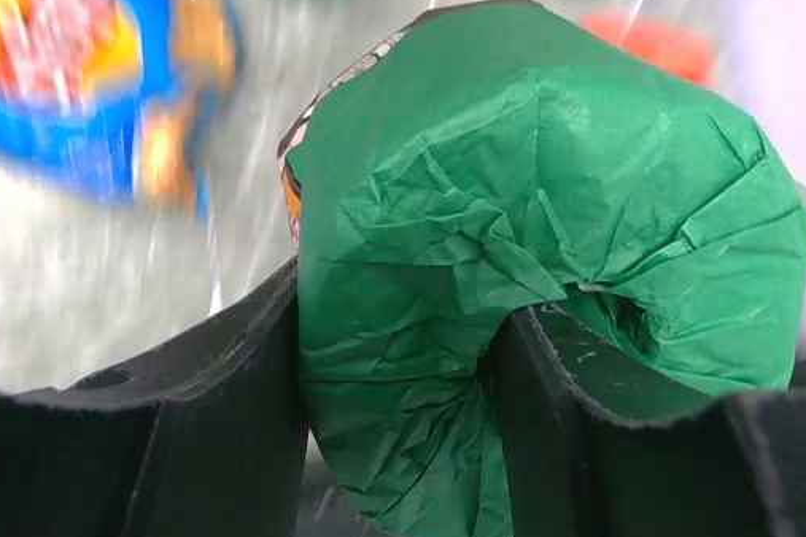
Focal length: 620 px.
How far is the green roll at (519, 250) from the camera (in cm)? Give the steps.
True size ≈ 9.6 cm
Opposite edges: (302, 379), (749, 116)
Size in the image = √((749 - 302)² + (379 - 116)²) = 519 px
Depth = focal length × true size / size in the image = 620 × 9.6 / 519 = 11.5 cm
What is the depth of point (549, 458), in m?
0.082
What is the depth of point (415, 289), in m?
0.108
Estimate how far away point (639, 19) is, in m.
0.659
